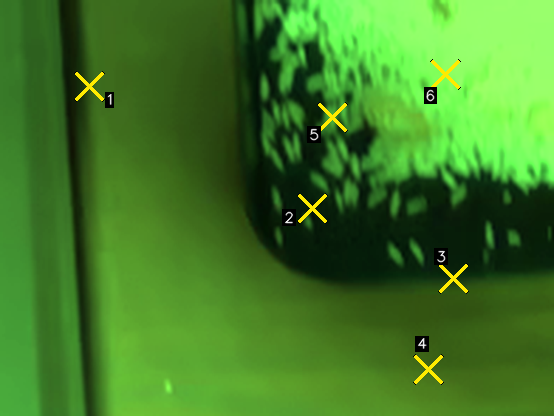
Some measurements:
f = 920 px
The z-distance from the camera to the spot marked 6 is 29.0 cm.
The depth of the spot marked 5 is 28.7 cm.
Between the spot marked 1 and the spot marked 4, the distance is 13.3 cm.
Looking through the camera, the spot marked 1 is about 28.5 cm away.
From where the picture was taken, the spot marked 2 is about 28.1 cm away.
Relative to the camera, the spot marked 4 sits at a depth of 27.7 cm.
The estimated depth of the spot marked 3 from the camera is 28.1 cm.
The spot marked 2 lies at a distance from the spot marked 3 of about 4.6 cm.
